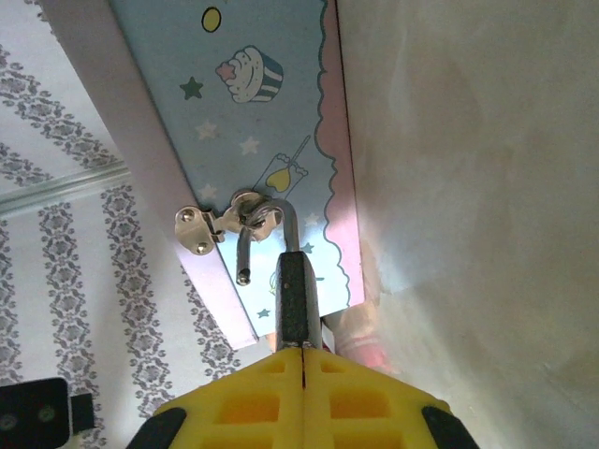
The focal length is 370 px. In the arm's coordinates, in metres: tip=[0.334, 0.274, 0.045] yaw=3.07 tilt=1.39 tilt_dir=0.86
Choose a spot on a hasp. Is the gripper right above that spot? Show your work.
Hasp: at (208, 224)
Where the gripper would land: (446, 318)
Error right in the picture ≈ -0.053 m
Error up in the picture ≈ -0.031 m, ignoring height (the point only appears above the landing spot because of the viewpoint)
Picture right, in the arm's axes = (cos(yaw), sin(yaw)) = (cos(3.07), sin(3.07)) = (-0.997, 0.072)
Picture up, in the arm's axes = (-sin(yaw), cos(yaw)) = (-0.072, -0.997)
Move = error right * picture right + error up * picture up = -0.053 * (-0.997, 0.072) + (-0.031) * (-0.072, -0.997) = (0.055, 0.027) m
Goal = tip + move = (0.334, 0.274) + (0.055, 0.027) = (0.389, 0.301) m
Length of the move = sqrt(0.055^2 + 0.027^2) = 0.061 m
Lined up (within 0.02 m)? 0.061 >= 0.02, so no
